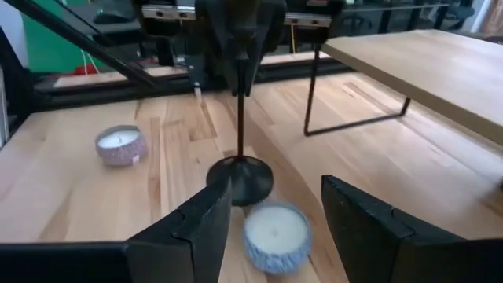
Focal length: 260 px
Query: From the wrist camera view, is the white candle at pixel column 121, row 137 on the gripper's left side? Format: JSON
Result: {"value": true}
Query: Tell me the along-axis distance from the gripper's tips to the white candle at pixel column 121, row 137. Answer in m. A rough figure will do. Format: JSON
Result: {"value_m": 0.23}
